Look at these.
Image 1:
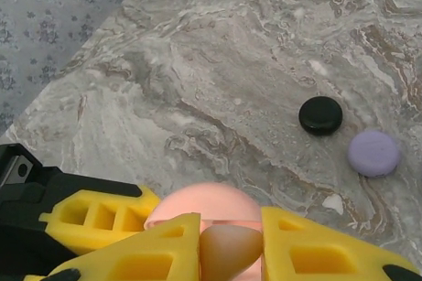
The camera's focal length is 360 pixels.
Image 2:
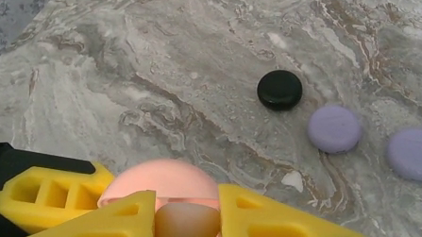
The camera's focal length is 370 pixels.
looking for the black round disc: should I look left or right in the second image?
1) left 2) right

2) right

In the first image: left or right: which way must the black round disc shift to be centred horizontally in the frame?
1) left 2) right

1) left

